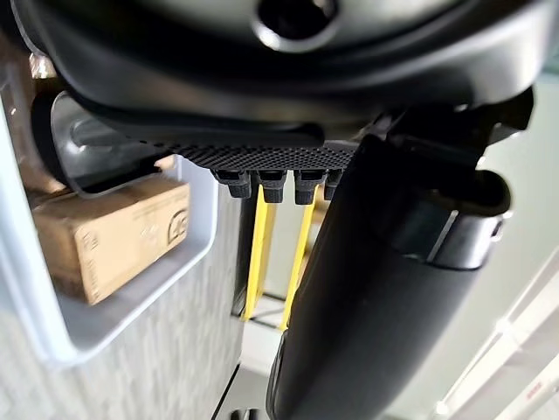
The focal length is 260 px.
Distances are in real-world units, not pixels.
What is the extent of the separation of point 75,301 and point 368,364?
46.6 cm

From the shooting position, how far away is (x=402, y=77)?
49 mm

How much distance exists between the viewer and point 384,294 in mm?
66

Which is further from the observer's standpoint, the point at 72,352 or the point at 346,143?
the point at 72,352

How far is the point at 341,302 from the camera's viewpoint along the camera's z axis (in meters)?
0.072

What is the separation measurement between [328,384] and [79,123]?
41.5 cm

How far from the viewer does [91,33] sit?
0.041 meters

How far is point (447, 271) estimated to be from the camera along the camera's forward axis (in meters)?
0.060

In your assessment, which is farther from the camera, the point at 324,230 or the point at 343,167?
the point at 343,167

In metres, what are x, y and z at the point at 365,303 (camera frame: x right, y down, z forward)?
(0.019, 0.021, 0.068)

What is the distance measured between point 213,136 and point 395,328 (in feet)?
0.217

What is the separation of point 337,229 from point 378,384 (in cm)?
4.8

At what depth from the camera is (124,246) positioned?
0.432 m

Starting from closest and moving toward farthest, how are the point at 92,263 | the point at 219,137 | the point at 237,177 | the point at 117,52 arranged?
the point at 117,52
the point at 219,137
the point at 237,177
the point at 92,263

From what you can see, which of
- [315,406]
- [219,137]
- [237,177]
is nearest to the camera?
[219,137]

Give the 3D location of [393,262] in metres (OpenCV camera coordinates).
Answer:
(0.024, 0.010, 0.062)

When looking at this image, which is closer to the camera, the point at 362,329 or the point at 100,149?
the point at 362,329

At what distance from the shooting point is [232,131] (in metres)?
0.061

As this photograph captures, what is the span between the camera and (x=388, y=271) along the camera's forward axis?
0.063 meters

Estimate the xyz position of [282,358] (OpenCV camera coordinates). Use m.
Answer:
(-0.004, 0.051, 0.097)

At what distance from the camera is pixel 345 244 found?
2.69 inches

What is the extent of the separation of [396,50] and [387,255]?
0.134 feet

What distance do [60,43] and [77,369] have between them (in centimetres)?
129.9
